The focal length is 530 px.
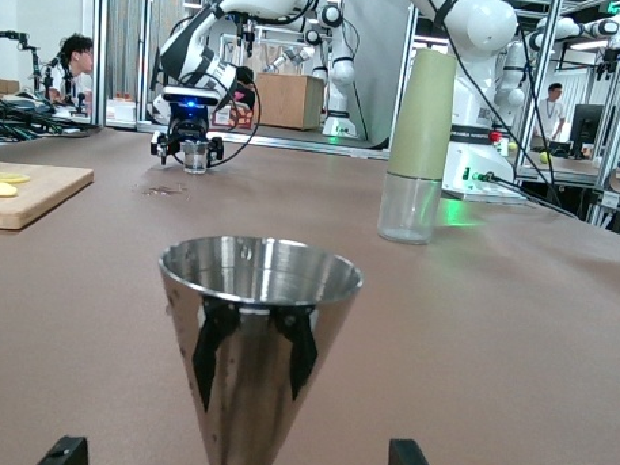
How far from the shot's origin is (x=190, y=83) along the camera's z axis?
1033 millimetres

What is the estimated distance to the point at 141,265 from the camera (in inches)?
18.18

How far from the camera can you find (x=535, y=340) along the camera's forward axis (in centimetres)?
41.1

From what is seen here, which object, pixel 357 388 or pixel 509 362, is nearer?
pixel 357 388

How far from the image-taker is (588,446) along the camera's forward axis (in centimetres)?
27.6

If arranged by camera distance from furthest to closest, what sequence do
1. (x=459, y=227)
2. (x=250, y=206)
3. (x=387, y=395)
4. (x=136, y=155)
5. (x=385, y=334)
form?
1. (x=136, y=155)
2. (x=459, y=227)
3. (x=250, y=206)
4. (x=385, y=334)
5. (x=387, y=395)

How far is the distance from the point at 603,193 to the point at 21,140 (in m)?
1.878

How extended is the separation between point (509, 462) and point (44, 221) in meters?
0.503

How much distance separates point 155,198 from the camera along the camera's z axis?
754 mm

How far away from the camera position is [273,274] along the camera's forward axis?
0.152 m

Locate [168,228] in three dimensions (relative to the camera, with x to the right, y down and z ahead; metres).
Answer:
(-0.163, -0.005, 0.598)

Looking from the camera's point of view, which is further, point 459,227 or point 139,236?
point 459,227

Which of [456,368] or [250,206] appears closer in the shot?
[456,368]

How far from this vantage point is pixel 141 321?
1.142 feet

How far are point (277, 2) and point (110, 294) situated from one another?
2.857 ft

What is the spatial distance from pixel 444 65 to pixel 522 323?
0.335 meters

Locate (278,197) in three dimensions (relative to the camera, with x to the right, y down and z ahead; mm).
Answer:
(-54, -60, 898)

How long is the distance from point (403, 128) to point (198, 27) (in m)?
0.586

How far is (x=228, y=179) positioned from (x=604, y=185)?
1529 millimetres

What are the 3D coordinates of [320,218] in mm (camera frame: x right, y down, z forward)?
(14, -19, 760)

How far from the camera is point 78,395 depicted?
0.254 m

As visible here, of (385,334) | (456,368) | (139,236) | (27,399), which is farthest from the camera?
(139,236)

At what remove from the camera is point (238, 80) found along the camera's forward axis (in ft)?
3.606
